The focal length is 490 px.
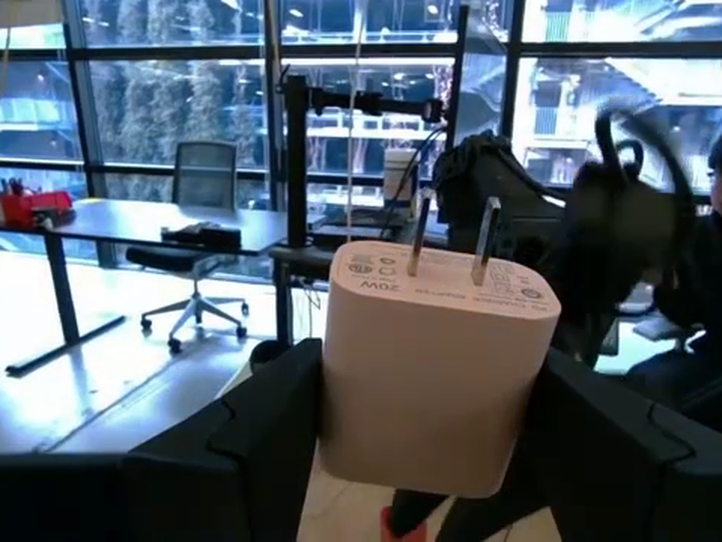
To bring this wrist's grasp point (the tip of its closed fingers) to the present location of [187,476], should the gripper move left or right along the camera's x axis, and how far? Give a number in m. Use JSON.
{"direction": "left", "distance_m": 0.030}

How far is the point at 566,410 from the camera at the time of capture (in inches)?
3.20

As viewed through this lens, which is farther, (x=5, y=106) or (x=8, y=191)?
(x=5, y=106)

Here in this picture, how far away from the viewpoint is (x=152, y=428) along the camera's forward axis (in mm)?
2101

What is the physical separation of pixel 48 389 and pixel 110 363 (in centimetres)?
31.4

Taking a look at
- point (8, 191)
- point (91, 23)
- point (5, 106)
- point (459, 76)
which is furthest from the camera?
point (5, 106)

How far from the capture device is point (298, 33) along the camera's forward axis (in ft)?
10.565

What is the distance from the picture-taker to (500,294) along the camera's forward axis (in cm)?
8.7

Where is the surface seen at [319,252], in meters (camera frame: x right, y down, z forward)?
(-0.096, -0.044, 1.143)

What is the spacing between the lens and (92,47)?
3.543 m

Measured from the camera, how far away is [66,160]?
383.5 centimetres

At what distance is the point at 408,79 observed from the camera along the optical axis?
3.198 metres

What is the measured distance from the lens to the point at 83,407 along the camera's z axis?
7.344ft

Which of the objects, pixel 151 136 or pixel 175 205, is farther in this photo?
pixel 151 136

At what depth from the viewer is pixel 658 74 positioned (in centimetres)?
283.5

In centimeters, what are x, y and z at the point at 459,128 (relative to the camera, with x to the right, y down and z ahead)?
(17.2, -24.8, 84.7)

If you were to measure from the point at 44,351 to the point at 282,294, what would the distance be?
1.438m

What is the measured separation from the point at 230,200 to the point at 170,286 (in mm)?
1093

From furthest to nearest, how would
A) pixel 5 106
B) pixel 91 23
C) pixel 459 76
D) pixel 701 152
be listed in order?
pixel 5 106 → pixel 91 23 → pixel 701 152 → pixel 459 76

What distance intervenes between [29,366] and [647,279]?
3.016 meters

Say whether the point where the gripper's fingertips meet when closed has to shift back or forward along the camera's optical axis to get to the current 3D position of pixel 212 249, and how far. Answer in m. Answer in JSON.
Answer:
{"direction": "forward", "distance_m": 1.840}

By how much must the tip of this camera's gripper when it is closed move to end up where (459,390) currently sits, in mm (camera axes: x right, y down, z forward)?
(5, 1, -22)

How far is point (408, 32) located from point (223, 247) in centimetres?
202.9

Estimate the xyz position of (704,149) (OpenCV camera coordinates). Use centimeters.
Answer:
(209.9, -74.0, 290.0)

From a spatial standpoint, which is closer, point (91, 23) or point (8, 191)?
point (8, 191)

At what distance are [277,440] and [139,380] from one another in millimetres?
2700

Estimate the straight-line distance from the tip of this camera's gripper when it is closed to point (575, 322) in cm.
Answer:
22.1
